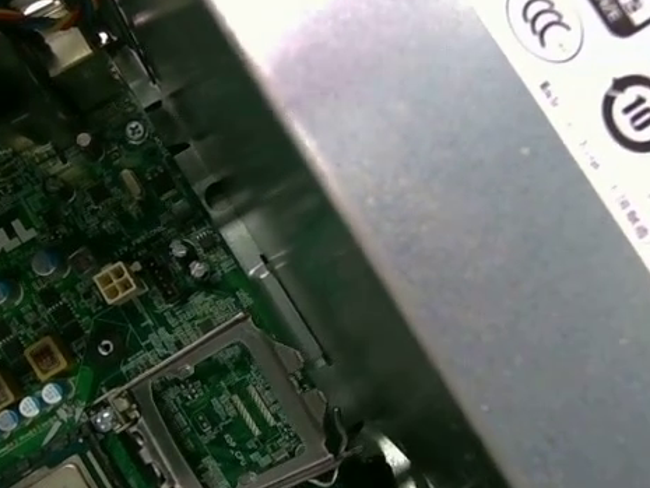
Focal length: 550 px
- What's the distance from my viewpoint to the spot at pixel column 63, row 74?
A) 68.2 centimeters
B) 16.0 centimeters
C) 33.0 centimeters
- B
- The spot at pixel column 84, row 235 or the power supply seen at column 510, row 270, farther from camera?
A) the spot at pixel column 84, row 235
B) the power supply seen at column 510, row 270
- A
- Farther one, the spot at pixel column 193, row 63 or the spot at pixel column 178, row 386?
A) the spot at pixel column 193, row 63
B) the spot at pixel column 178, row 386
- B
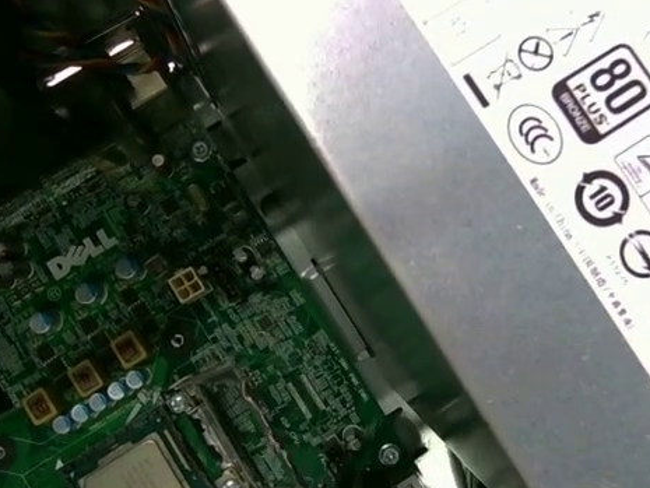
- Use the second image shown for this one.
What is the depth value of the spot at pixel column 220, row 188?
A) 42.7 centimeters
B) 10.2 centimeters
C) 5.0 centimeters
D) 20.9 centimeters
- D
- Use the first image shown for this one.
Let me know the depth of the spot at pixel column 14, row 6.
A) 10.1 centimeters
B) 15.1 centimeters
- B
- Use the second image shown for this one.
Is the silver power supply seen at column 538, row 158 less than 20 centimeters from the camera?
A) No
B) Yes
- B
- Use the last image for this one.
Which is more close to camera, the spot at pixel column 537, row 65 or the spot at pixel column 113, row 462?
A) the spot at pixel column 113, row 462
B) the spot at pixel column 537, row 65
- B
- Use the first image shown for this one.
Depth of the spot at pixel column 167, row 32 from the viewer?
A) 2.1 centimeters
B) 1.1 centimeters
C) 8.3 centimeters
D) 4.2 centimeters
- C
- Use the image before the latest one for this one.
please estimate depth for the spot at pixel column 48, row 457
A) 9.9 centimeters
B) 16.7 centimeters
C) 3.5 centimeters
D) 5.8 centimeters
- B
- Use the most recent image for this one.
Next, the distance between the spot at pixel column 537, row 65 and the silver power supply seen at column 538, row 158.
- 1.2 centimeters
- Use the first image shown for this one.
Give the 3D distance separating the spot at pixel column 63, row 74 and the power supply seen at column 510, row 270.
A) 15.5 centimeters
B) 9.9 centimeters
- A
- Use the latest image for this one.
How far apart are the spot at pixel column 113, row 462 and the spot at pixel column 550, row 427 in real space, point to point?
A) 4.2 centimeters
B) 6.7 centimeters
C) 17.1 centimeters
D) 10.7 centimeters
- C
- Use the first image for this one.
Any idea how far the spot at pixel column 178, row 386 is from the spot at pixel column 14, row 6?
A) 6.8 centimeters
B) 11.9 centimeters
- B
